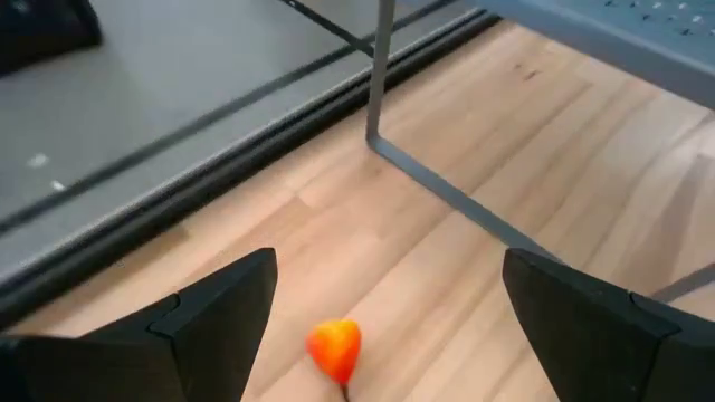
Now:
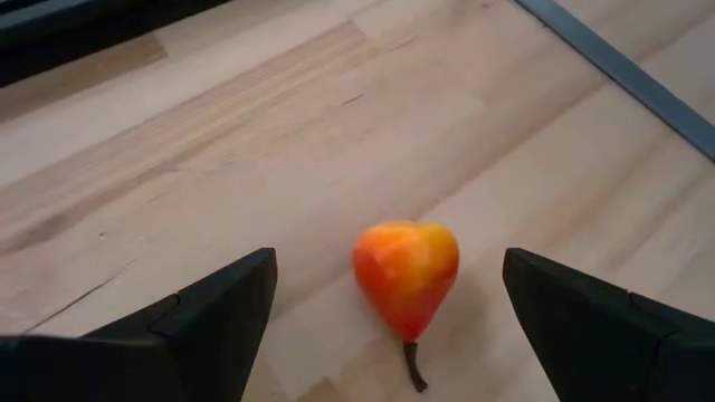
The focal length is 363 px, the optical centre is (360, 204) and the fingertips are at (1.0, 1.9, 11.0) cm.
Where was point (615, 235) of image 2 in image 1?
[450, 315]
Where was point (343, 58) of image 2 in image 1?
[294, 222]
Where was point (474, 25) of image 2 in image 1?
[371, 186]
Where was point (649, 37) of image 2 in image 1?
[476, 176]
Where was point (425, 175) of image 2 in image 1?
[346, 289]
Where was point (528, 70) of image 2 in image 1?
[405, 211]
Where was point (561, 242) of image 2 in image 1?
[418, 325]
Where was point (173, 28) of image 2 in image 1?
[192, 219]
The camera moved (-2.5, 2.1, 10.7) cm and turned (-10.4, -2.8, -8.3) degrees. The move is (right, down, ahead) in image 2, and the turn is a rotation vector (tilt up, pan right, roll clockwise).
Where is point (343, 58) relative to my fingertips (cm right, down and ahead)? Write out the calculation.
In image 1: (294, 222)
Lens distortion: small
Without the rotation = (294, 222) rotated by (10.4, 2.8, 8.3) degrees = (314, 148)
Disparity in y = 148 - 58 = 90 px
Pixels from centre = 148 - 204 = -56 px
Depth = (focal length * move down - pixels from centre * move ahead) / disparity = (363 * 2.1 - (-56) * 10.7) / 90 = (762.3 - (-599.2)) / 90 = 1361.5 / 90 = 15.1 cm
Right of the camera = (x - centre x) * depth / focal length = (343 - 360) * 15.1 / 363 = -0.7 cm
Down from the camera = (y - centre y) * depth / focal length = (58 - 204) * 15.1 / 363 = -6.1 cm
From the fingertips = (right, down, depth) - fingertips = (-0.7, -6.1, 15.1) - (1.0, 1.9, 11.0) = (-1.7, -8.0, 4.1) cm
Between the fingers? no
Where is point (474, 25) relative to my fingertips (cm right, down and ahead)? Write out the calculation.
In image 1: (371, 186)
Lens distortion: small
Without the rotation = (371, 186) rotated by (10.4, 2.8, 8.3) degrees = (397, 122)
Disparity in y = 122 - 25 = 97 px
Pixels from centre = 122 - 204 = -82 px
Depth = (focal length * move down - pixels from centre * move ahead) / disparity = (363 * 2.1 - (-82) * 10.7) / 97 = (762.3 - (-877.4)) / 97 = 1639.7 / 97 = 16.9 cm
Right of the camera = (x - centre x) * depth / focal length = (474 - 360) * 16.9 / 363 = 5.3 cm
Down from the camera = (y - centre y) * depth / focal length = (25 - 204) * 16.9 / 363 = -8.3 cm
From the fingertips = (right, down, depth) - fingertips = (5.3, -8.3, 16.9) - (1.0, 1.9, 11.0) = (4.3, -10.2, 5.9) cm
Between the fingers? no
